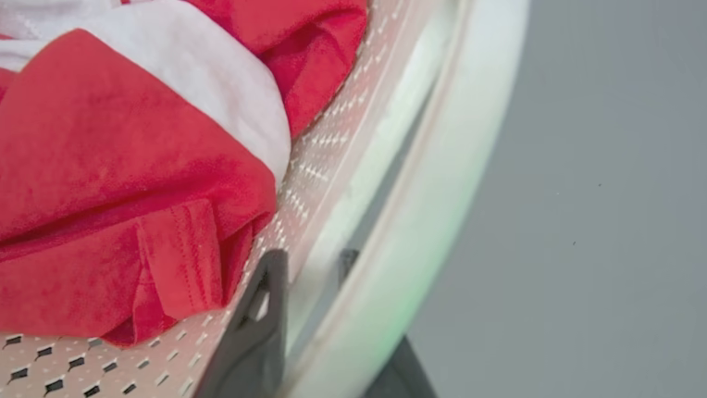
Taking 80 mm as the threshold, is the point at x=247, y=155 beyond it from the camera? Yes.
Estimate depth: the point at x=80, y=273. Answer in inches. 6.0 in.
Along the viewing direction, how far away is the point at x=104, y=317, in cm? 15.7 cm.
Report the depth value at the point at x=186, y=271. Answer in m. 0.163 m.
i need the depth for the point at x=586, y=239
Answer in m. 0.345 m.
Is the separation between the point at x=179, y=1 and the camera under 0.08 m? No.
